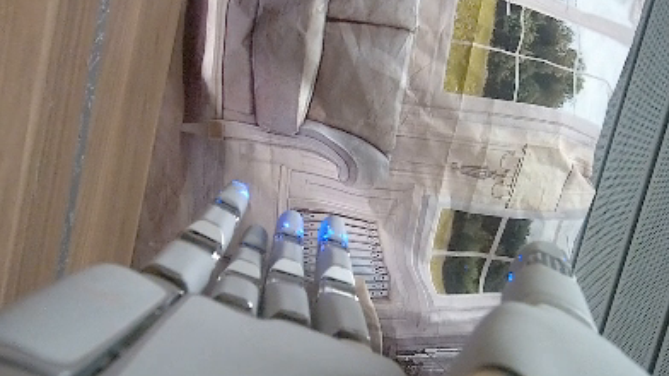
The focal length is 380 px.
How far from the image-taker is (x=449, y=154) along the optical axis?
68.7cm

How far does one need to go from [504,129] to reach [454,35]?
0.168 m

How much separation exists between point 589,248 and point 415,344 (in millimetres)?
1175

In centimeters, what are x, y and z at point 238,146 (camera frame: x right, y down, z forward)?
(-14.9, -5.8, 59.0)

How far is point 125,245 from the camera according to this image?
547 millimetres

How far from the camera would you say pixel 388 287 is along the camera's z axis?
65.4cm

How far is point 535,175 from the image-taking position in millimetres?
699

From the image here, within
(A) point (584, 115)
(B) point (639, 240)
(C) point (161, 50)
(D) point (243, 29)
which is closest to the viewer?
(C) point (161, 50)

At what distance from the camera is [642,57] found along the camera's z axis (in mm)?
1535

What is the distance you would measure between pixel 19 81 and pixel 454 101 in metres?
0.586

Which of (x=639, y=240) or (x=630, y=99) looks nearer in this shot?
(x=639, y=240)

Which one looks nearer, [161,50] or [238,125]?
[161,50]

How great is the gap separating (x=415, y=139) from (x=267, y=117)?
0.260m

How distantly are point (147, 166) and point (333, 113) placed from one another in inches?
12.51

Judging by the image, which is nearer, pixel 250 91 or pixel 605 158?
pixel 250 91

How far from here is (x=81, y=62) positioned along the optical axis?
328 mm

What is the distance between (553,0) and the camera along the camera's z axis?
2.344ft

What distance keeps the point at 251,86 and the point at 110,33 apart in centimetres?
27.1

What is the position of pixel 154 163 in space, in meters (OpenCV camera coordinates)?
(-0.282, -0.034, 0.595)

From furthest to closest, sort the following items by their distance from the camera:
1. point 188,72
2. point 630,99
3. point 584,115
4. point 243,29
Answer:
point 630,99 > point 584,115 > point 243,29 > point 188,72

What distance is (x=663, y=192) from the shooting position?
1.337m

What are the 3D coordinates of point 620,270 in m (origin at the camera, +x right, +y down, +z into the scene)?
(1.033, 0.281, 1.370)

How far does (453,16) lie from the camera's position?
65.4 centimetres
